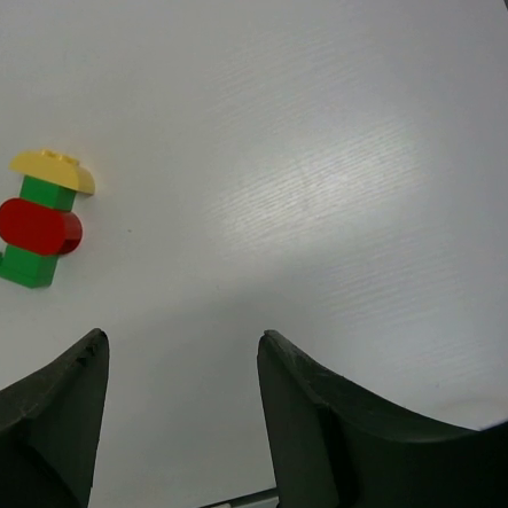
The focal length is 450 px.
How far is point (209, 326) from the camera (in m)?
0.356
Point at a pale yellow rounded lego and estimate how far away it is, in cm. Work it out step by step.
Position in the image: (46, 165)
Edge pixels: (17, 156), (93, 180)
Apparent span = √((93 − 17)² + (180 − 156)²) = 80 px
True span ≈ 6.0 cm
Distance from the camera = focal length × true span ÷ apparent span = 450 × 6.0 ÷ 80 = 33.8 cm
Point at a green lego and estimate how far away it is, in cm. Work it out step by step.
Position in the image: (40, 192)
Edge pixels: (21, 185), (72, 202)
Apparent span = √((72 − 21)² + (202 − 185)²) = 54 px
True span ≈ 4.0 cm
Distance from the camera = focal length × true span ÷ apparent span = 450 × 4.0 ÷ 54 = 33.3 cm
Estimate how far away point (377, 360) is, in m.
0.334
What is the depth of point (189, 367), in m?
0.362
